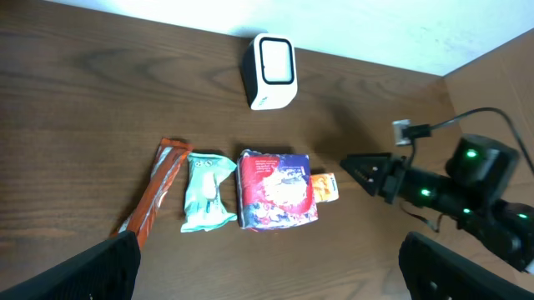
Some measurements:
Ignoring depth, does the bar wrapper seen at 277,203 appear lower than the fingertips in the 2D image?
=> no
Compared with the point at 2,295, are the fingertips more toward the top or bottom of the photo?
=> top
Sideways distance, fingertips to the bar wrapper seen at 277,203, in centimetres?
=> right: 1.3 cm
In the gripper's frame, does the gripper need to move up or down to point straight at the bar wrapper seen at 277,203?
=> down
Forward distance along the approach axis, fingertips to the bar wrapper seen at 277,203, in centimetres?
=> roughly 27.8 cm
